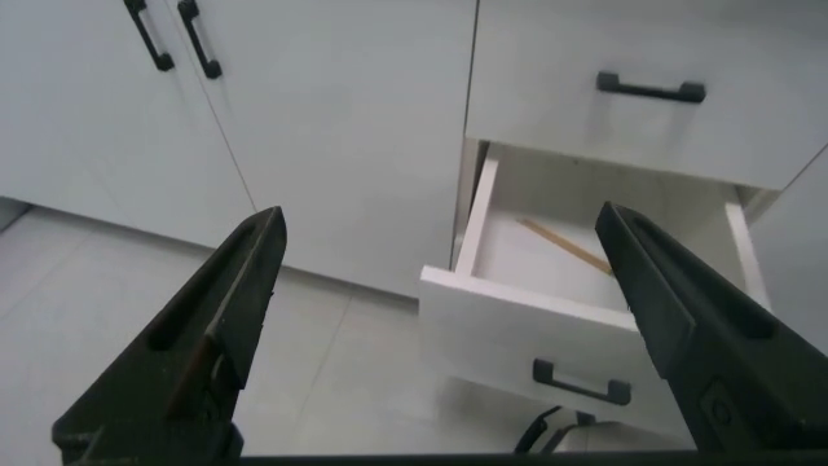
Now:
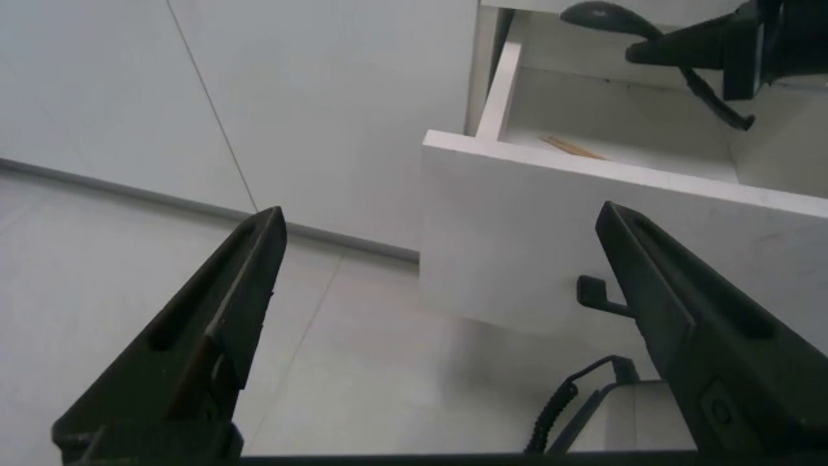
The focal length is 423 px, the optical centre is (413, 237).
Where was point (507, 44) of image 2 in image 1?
[486, 163]
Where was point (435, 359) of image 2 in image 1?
[431, 391]
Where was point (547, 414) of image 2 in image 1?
[524, 443]
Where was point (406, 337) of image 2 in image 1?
[407, 371]
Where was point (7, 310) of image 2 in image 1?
[59, 345]
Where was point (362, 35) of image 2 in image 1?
[372, 148]
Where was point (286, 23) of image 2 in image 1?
[310, 135]
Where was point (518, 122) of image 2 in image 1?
[498, 207]
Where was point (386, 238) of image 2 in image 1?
[389, 288]
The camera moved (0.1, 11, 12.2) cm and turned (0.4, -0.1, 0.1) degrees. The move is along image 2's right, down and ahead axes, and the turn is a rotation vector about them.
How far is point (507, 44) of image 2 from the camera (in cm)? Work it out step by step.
Same point in image 1: (486, 163)
Lens distortion: small
Without the rotation = (486, 163) rotated by (-0.4, 0.1, -0.1) degrees = (487, 166)
Parallax in y = 166 - 44 = 122 px
Pixels from centre = 166 - 237 = -71 px
Depth = (focal length * move down - pixels from centre * move ahead) / parallax = (423 * 11 - (-71) * 12.2) / 122 = (4653 - (-866.2)) / 122 = 5519.2 / 122 = 45.2 cm
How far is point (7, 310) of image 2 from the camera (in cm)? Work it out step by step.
Same point in image 1: (59, 345)
Lens distortion: small
Without the rotation = (59, 345) rotated by (-0.4, 0.1, -0.1) degrees = (60, 349)
Parallax in x = 60 - 7 = 53 px
Pixels from centre = 60 - 413 = -353 px
Depth = (focal length * move right - pixels from centre * move ahead) / parallax = (423 * 0.1 - (-353) * 12.2) / 53 = (42.3 - (-4306.6)) / 53 = 4348.9 / 53 = 82.1 cm
